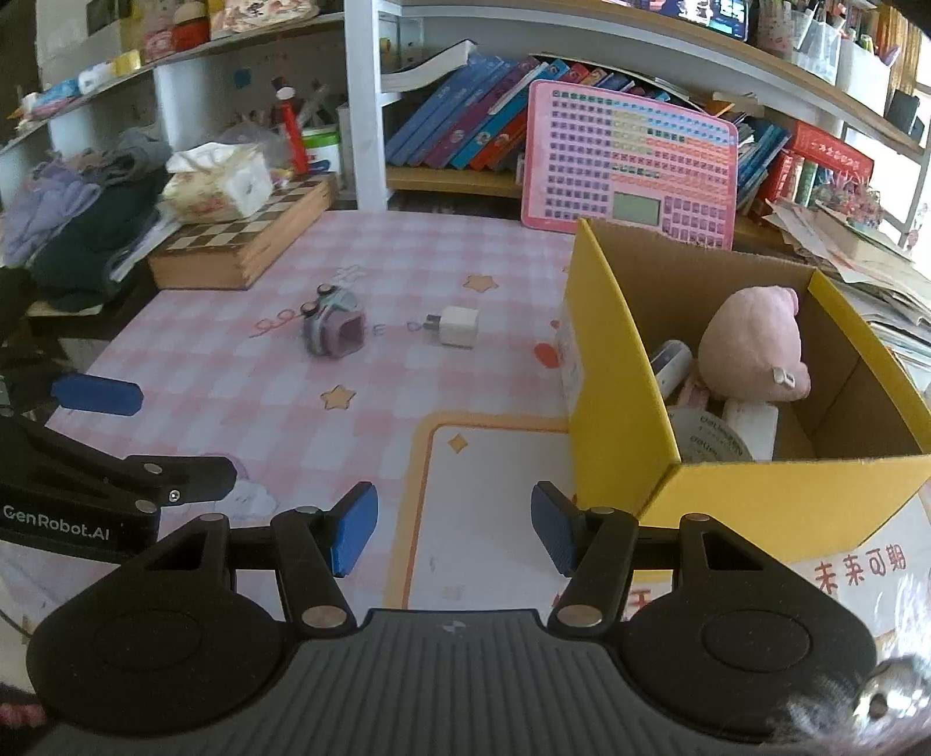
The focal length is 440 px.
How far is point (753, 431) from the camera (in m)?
0.251
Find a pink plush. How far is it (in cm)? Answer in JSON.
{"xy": [751, 342], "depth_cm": 22.9}
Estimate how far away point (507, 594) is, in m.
0.216
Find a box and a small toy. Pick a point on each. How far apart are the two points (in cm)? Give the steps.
Box: pixel (211, 256), depth ≈ 41.1 cm
Small toy: pixel (457, 326), depth ≈ 35.2 cm
Gap across the image ≈ 28.3 cm
Depth gap = 41.1 − 35.2 = 5.9 cm
Distance = √(gap across the image² + depth gap²) = √(28.3² + 5.9²) = 28.9 cm
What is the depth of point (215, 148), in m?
0.445
